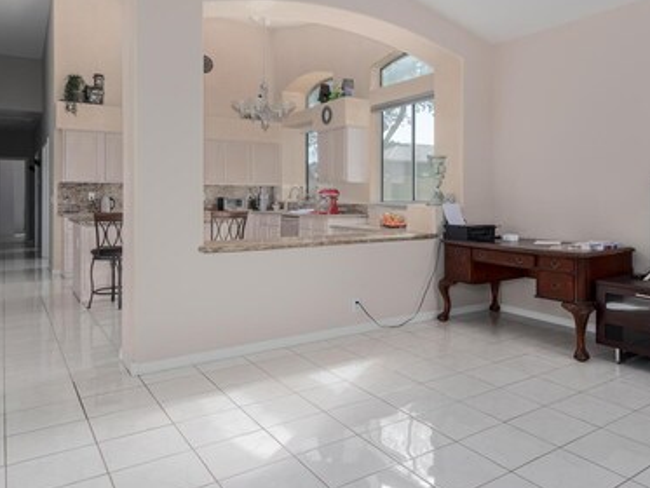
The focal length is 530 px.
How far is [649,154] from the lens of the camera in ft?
11.6

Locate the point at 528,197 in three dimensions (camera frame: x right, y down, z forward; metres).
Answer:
(1.86, -0.42, 4.59)

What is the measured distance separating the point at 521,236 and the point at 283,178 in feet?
17.4

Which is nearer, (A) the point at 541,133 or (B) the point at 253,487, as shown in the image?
(B) the point at 253,487

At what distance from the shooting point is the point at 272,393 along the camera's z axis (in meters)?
3.28

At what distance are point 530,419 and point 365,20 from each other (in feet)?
10.8

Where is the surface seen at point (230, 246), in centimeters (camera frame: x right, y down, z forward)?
(-63, 0, 391)

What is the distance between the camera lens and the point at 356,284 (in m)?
4.39

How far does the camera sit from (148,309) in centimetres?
370

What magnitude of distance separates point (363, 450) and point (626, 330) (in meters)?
2.03

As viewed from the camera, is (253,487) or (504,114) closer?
(253,487)

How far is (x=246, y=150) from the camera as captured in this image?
8980 millimetres

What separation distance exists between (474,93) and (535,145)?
788mm

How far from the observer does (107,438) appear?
2.83m

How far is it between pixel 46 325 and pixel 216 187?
414cm

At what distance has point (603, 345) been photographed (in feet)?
11.8

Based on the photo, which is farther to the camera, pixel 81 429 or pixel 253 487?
pixel 81 429

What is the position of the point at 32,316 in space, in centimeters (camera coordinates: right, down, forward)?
(-266, 64, 555)

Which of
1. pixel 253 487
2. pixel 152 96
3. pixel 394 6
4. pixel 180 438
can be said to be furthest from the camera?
pixel 394 6

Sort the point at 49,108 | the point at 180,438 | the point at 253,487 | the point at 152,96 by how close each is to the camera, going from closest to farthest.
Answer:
the point at 253,487
the point at 180,438
the point at 152,96
the point at 49,108

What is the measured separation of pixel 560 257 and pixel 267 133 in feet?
21.1

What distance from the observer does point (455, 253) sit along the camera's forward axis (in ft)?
15.0

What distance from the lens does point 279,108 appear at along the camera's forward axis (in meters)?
6.87
